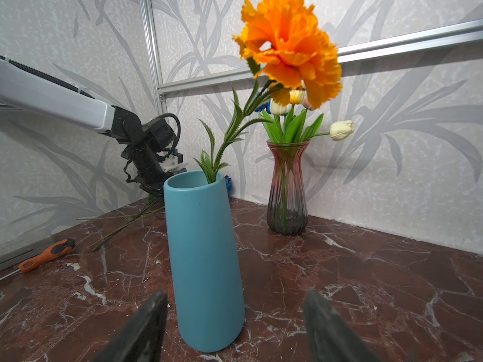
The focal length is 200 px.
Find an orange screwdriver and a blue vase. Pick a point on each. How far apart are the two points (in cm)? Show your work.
Orange screwdriver: at (44, 255), depth ≈ 46.6 cm
Blue vase: at (205, 266), depth ≈ 23.6 cm
Offset across the image ≈ 40.4 cm
Depth offset = 46.6 - 23.6 = 23.0 cm
Total distance = √(offset across the image² + depth offset²) = √(40.4² + 23.0²) = 46.5 cm
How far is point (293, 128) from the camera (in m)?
0.428
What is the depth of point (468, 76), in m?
0.386
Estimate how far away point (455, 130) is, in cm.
41.5
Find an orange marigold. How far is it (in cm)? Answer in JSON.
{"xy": [289, 53], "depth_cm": 12.2}
